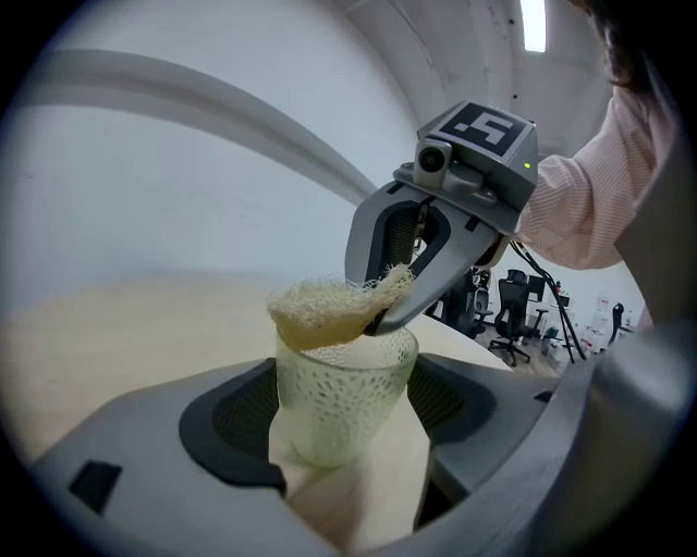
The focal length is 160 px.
<question>If I'm looking through this camera, how far away is the upright cup at (343, 385) (cm)?</question>
<answer>5.7 centimetres.</answer>
<question>50 centimetres — is the spot at pixel (352, 150) closer than that to the camera?</question>
<answer>No.</answer>
<question>At what distance from the camera does the spot at pixel (220, 150) appear (cm)?</question>
<answer>43.4 centimetres.</answer>
<question>When you look at this picture and think about how far things are from the camera, which would you say is nearer, the spot at pixel (283, 209) or the spot at pixel (393, 164)?</question>
<answer>The spot at pixel (283, 209).</answer>
<question>Which is closest to the camera between the spot at pixel (327, 313) and the spot at pixel (323, 164)?</question>
<answer>The spot at pixel (327, 313).</answer>
